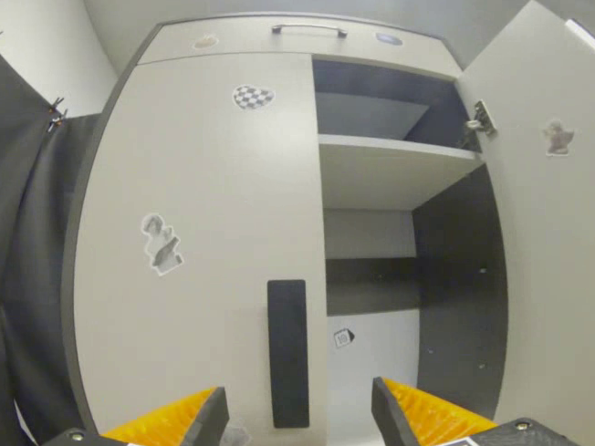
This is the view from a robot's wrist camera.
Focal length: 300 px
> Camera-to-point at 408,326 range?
49.6 cm
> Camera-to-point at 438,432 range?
7.4 cm
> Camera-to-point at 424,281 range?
50.3 cm
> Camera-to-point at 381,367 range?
45.8 cm
